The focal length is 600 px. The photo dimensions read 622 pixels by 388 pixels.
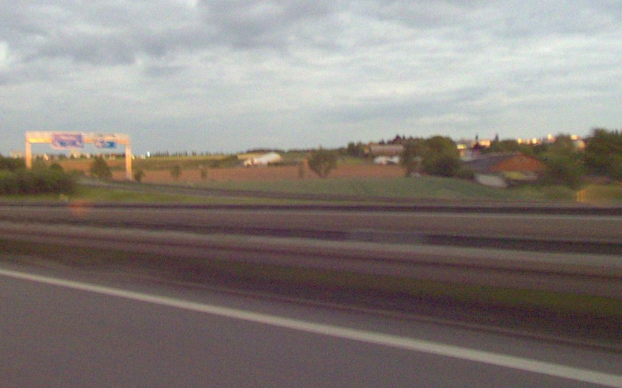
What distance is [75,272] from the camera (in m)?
12.1

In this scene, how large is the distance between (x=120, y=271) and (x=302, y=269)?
503 cm

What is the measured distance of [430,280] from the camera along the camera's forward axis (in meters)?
6.91

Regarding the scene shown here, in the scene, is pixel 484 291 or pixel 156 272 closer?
pixel 484 291

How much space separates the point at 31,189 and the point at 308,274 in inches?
2807

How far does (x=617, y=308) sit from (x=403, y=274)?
2190 millimetres

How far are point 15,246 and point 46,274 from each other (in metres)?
4.23

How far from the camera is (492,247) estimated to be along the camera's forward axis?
9609 millimetres

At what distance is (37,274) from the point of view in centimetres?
1140

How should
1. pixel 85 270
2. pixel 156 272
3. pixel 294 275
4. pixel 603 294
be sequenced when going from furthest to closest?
pixel 85 270 > pixel 156 272 > pixel 294 275 > pixel 603 294

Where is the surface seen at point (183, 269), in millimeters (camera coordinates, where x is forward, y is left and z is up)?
(10679, 2303, -1313)

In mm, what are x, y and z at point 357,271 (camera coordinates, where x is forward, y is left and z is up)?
(7457, -553, -923)

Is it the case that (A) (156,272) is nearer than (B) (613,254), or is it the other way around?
(B) (613,254)

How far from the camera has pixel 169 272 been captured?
10756 millimetres

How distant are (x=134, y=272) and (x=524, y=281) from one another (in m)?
8.30

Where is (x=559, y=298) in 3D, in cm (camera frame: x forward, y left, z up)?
(700, -277, -114)

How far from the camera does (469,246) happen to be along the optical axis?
32.4ft

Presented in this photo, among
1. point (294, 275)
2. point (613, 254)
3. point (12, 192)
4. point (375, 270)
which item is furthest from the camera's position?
point (12, 192)

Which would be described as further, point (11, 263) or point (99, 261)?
point (99, 261)

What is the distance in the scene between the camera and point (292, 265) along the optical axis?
8098mm

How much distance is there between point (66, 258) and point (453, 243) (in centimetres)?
881

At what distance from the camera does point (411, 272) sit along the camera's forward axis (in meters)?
7.01

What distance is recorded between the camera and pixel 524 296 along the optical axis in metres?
7.38
